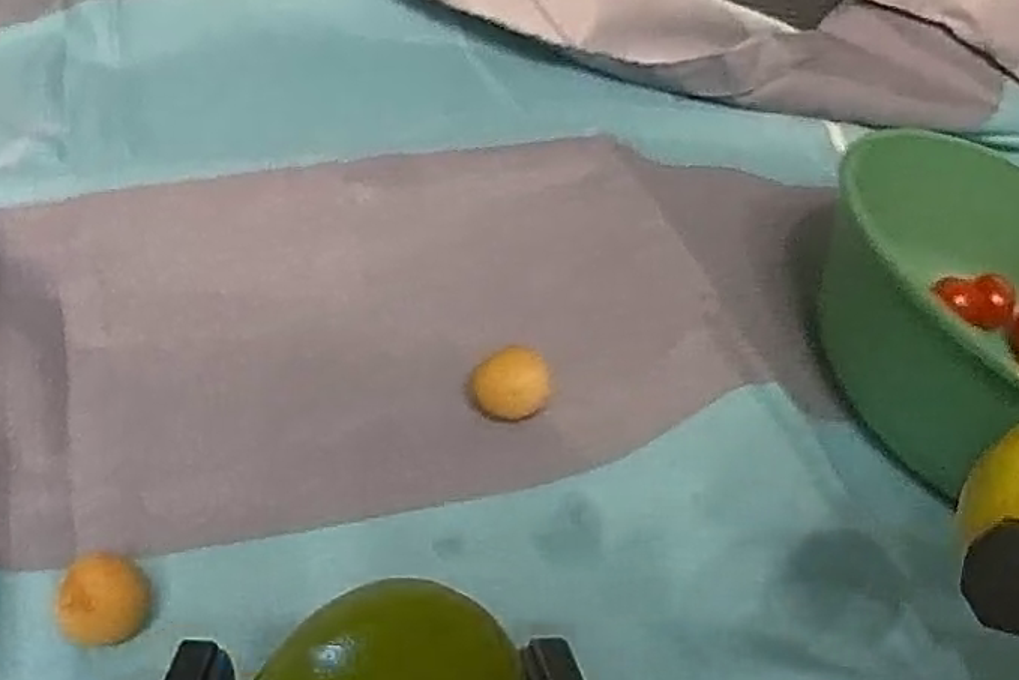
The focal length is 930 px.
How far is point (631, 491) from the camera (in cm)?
30.4
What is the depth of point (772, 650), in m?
0.25
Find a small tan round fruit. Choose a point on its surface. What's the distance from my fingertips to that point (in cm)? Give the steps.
Where the fingertips would meet: pixel (379, 667), depth ≈ 13.1 cm
Small tan round fruit: pixel (105, 599), depth ≈ 24.4 cm
Forward = object depth - fingertip depth = 24.4 - 13.1 = 11.3 cm
Right of the fingertips ≈ -7.6 cm
Down from the fingertips ≈ 1.3 cm
Distance = sqrt(forward^2 + right^2 + down^2) = sqrt(11.3^2 + (-7.6)^2 + 1.3^2) = 13.7 cm
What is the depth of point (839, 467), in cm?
32.0
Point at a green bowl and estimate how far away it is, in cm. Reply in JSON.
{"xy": [940, 389], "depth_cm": 28.5}
